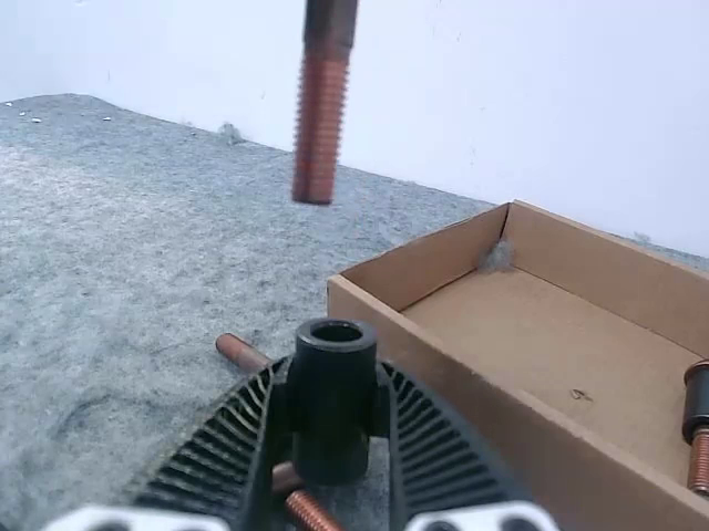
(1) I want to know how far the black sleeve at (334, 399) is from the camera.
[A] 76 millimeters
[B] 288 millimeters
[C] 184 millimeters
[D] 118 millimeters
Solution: D
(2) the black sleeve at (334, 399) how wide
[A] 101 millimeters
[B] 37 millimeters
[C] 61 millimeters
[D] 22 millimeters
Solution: D
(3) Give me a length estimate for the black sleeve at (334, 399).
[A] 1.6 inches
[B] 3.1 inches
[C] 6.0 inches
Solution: A
